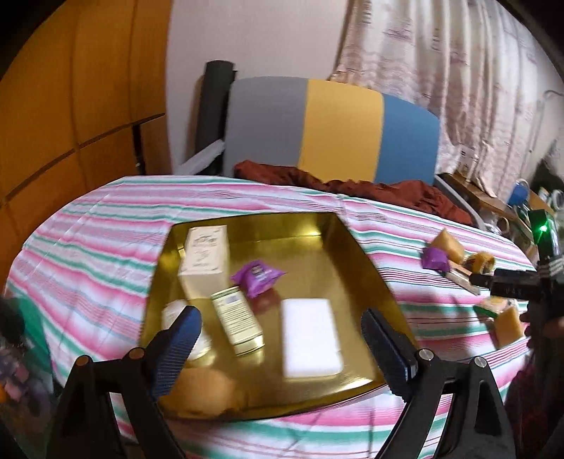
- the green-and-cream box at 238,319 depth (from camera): 0.214 metres
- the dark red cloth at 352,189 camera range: 0.539 metres
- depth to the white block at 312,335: 0.216 metres
